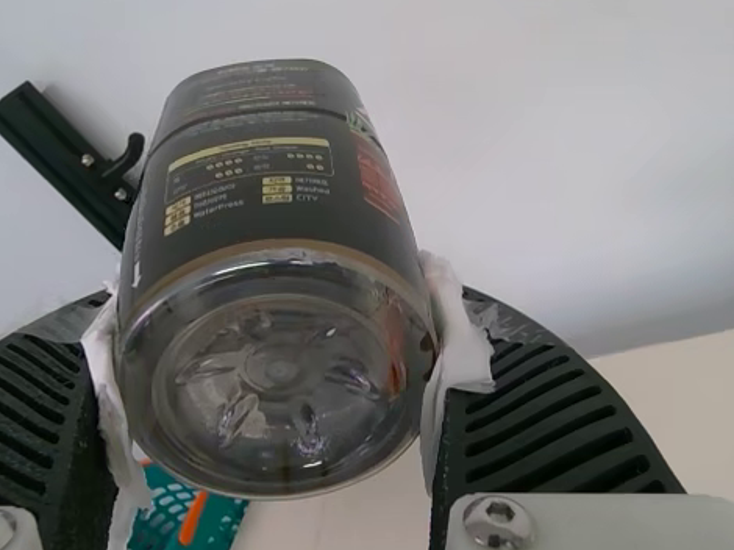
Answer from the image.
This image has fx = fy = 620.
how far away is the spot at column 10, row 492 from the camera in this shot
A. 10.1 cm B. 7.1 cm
B
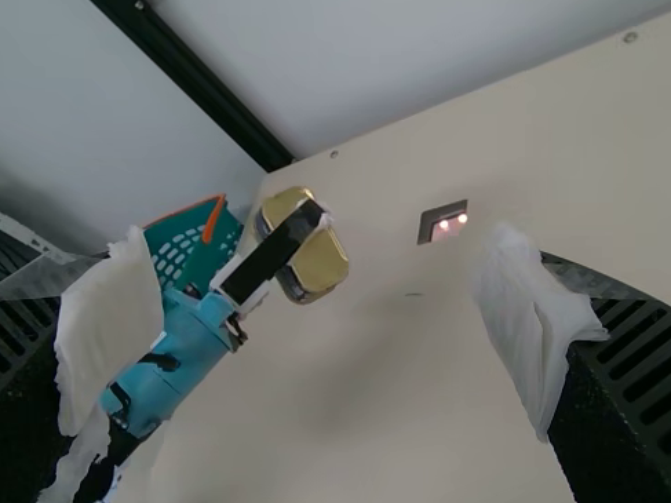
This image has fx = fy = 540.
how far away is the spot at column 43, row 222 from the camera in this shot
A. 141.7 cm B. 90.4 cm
A
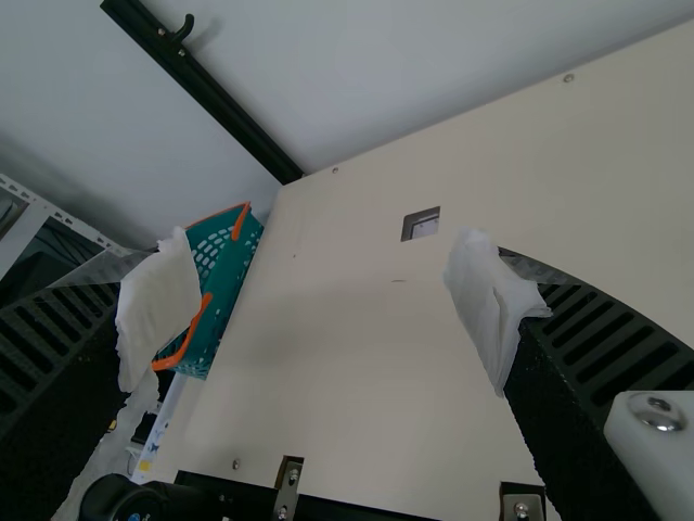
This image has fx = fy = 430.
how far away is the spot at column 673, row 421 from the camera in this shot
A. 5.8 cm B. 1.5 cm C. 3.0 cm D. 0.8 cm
A
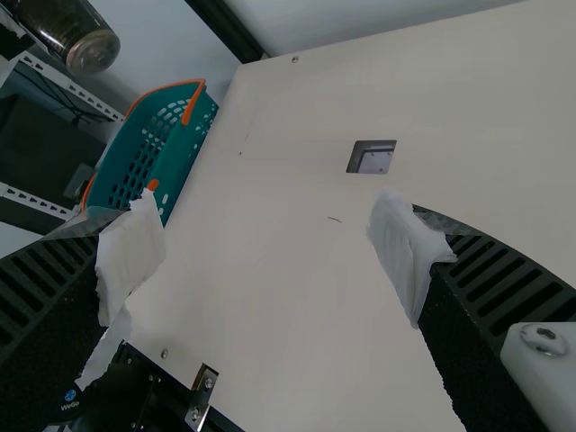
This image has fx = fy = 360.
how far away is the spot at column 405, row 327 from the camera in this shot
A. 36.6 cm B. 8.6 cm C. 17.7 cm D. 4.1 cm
A
